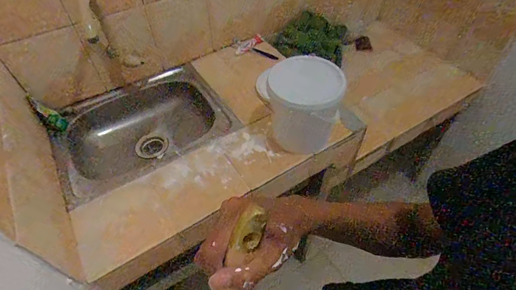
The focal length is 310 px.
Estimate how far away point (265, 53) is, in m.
1.107
